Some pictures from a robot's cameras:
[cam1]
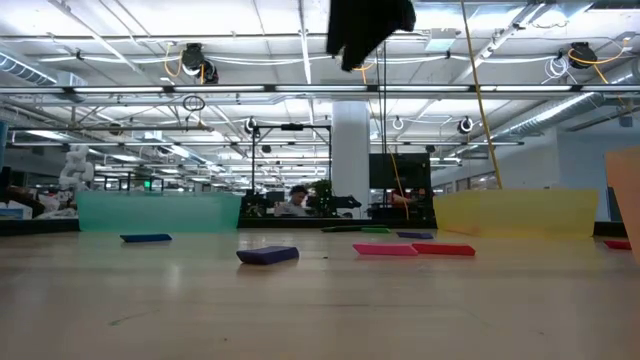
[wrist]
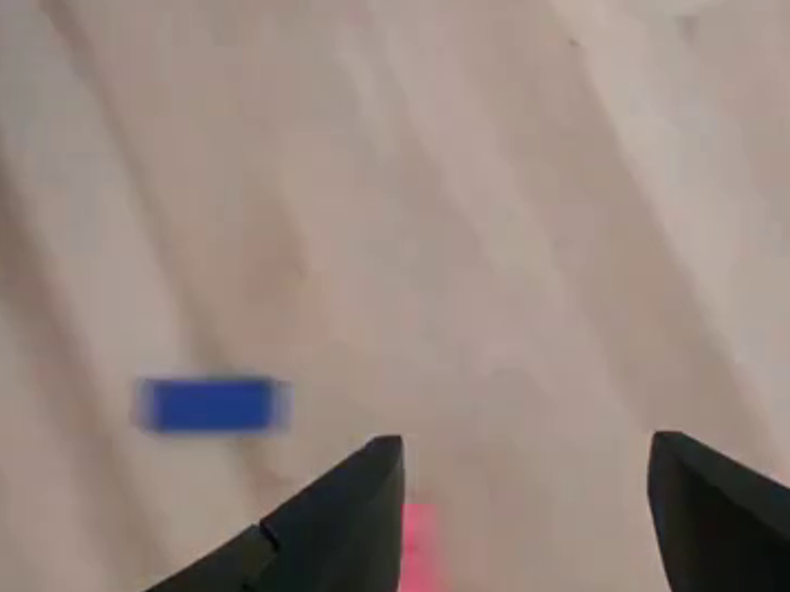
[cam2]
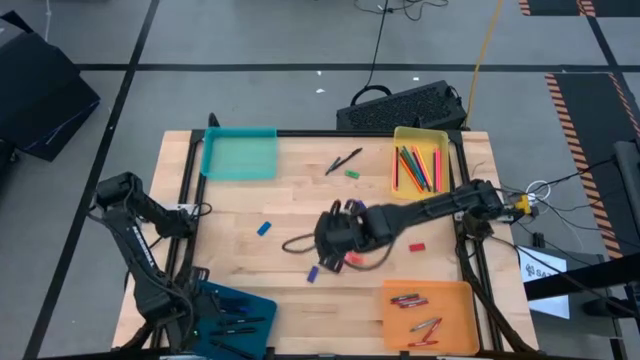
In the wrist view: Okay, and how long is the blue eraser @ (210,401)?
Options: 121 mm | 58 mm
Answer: 58 mm
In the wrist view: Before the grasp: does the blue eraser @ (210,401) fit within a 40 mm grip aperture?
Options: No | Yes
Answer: Yes
